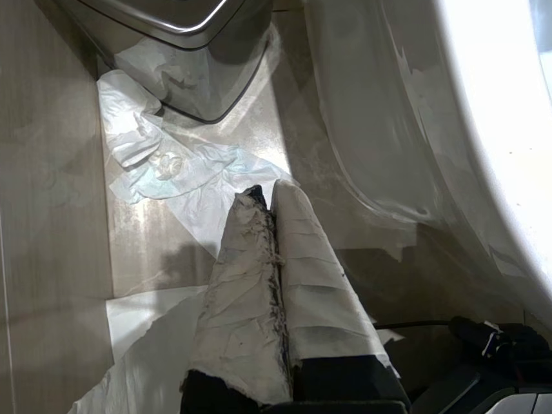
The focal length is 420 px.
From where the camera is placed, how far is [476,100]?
0.229 metres

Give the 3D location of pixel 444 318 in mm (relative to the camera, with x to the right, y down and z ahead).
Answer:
(258, 173, 675)

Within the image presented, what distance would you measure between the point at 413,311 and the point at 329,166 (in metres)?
0.263

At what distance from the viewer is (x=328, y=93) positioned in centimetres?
69.9

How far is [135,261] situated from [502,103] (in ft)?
1.792

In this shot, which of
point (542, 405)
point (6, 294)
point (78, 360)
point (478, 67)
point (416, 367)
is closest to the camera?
point (478, 67)

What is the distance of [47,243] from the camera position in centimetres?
43.5

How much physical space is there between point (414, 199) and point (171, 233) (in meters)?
0.388

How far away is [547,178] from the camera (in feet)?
0.759

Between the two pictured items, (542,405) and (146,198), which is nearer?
(542,405)

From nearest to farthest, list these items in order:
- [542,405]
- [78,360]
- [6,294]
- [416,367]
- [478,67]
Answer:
[478,67], [6,294], [542,405], [78,360], [416,367]

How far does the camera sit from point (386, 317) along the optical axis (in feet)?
2.216

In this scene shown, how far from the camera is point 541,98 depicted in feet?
0.762

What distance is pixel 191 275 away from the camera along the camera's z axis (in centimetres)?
64.3

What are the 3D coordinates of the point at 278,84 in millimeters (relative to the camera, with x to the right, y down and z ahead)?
(3, -202, 702)

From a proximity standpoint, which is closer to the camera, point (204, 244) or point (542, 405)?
point (542, 405)

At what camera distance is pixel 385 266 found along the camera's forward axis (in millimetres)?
681

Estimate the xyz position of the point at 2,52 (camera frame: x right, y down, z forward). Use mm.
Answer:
(-264, -150, 380)

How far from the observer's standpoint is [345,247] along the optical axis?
68.4cm

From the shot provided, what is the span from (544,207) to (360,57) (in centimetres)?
49.7

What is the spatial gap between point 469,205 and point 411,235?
45.9cm

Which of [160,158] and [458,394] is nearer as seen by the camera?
[458,394]

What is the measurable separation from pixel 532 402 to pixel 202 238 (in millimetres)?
448
